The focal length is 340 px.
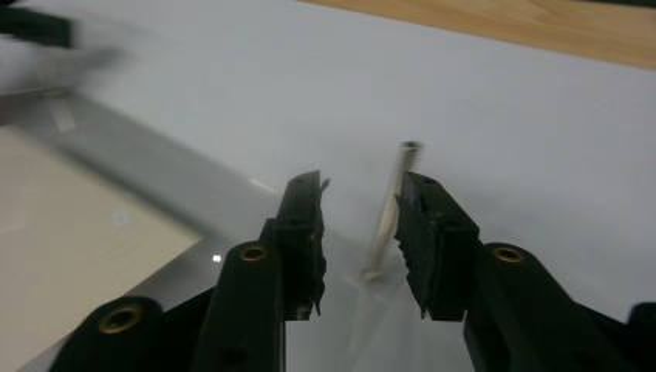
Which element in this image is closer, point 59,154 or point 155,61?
point 59,154

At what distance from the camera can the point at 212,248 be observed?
0.610 feet

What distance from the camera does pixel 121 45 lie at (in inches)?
12.53

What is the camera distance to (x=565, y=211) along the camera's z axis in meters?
0.160

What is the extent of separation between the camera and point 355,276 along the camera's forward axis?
6.42 inches

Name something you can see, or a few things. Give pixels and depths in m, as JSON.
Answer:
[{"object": "metal pin", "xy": [387, 210], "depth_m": 0.175}]

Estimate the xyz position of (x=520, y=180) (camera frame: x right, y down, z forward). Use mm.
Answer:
(100, -3, 173)

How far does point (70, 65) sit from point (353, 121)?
29.0 centimetres

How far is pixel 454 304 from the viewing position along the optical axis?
0.240ft

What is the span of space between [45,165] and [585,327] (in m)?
0.320

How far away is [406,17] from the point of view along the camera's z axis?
0.935 ft

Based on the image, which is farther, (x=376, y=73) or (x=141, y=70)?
(x=141, y=70)

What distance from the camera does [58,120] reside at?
0.275 meters

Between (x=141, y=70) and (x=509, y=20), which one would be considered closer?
(x=509, y=20)

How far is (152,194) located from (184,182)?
0.074ft

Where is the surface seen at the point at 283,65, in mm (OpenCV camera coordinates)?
(-33, -91, 256)

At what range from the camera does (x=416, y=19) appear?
282mm

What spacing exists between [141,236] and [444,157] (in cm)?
18.2
